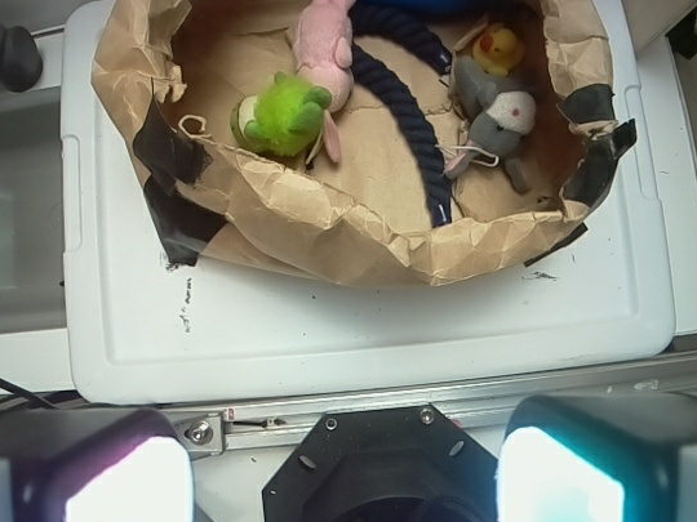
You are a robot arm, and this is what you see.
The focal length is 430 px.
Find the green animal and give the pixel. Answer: (279, 114)
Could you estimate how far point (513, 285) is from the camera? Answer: 30.8 centimetres
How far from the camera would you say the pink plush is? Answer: 26.4 centimetres
